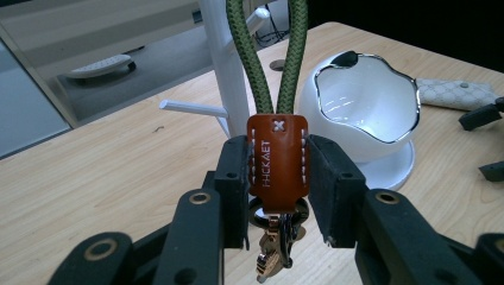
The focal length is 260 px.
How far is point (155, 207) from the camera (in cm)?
30.4
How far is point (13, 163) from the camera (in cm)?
37.7
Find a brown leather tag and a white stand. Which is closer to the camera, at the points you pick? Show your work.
Brown leather tag: at (277, 131), depth ≈ 9.4 cm
White stand: at (232, 115), depth ≈ 20.3 cm
Depths: 9.4 < 20.3
Answer: brown leather tag
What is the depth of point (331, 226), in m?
0.080
